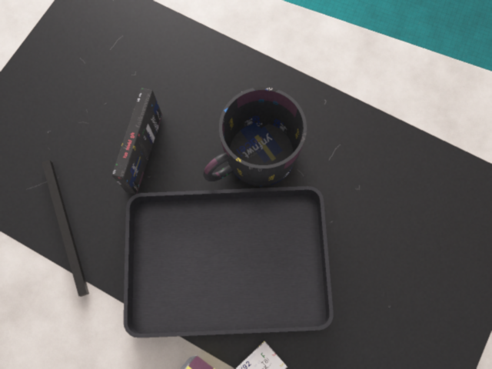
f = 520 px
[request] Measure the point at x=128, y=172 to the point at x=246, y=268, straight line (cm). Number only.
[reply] 17.5
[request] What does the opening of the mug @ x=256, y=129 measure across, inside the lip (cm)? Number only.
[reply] 8.9
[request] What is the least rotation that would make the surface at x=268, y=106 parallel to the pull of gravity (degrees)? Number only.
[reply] 4
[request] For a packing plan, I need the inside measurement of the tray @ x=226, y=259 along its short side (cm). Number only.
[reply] 15.4
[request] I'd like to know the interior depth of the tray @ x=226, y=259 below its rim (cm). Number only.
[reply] 2.7
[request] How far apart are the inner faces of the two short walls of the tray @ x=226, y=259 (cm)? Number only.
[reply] 22.1
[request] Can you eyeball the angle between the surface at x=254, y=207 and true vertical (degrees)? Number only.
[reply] 90
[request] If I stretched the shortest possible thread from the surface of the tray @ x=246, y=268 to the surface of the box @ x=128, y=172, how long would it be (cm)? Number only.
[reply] 0.9
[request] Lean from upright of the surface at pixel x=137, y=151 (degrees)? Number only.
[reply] 0
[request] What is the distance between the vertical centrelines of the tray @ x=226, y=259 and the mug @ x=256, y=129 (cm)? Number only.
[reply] 14.3
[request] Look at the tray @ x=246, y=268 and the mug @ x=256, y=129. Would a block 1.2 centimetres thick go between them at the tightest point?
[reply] No
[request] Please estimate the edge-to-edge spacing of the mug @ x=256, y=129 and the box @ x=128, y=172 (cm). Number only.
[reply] 8.1
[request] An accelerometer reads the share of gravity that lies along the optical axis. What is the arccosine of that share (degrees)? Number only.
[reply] 16
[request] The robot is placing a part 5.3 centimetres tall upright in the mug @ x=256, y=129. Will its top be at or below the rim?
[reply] Yes
